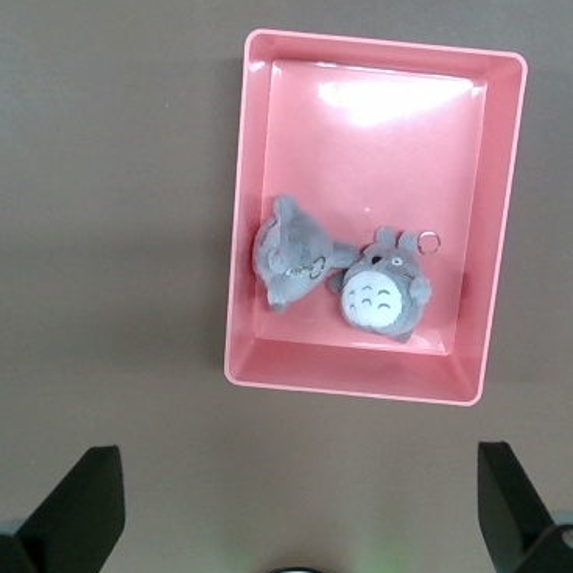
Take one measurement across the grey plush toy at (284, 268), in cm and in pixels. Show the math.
Real size ≈ 8.1 cm
Edge pixels: (266, 291), (318, 226)
Size in the image = √((318 − 266)² + (291 − 226)²) = 83 px
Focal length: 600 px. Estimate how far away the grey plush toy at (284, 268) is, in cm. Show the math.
Distance = focal length × real size / size in the image = 600 × 8.1 / 83 = 58.6 cm
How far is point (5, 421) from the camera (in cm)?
68.5
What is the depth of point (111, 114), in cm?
62.1
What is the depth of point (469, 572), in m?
0.707
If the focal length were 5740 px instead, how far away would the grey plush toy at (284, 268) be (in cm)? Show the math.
Distance = focal length × real size / size in the image = 5740 × 8.1 / 83 = 560.2 cm
